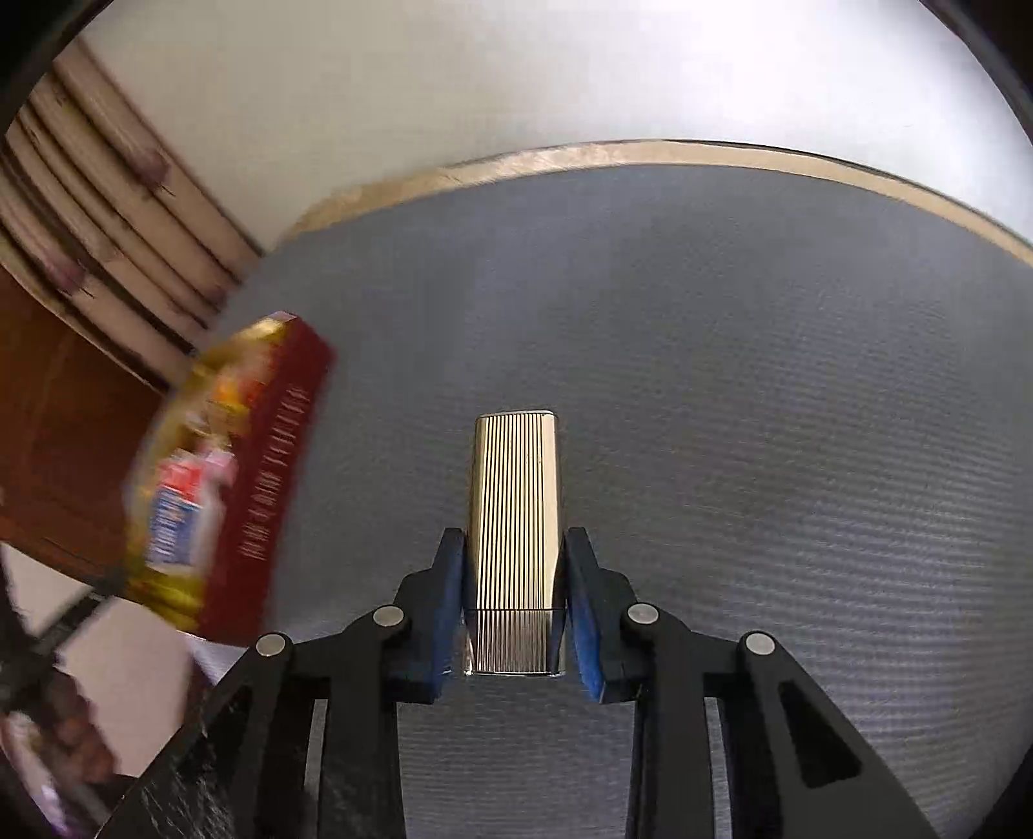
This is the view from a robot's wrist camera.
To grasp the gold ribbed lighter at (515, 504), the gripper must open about 1 in.
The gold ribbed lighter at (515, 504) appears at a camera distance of 4 in.
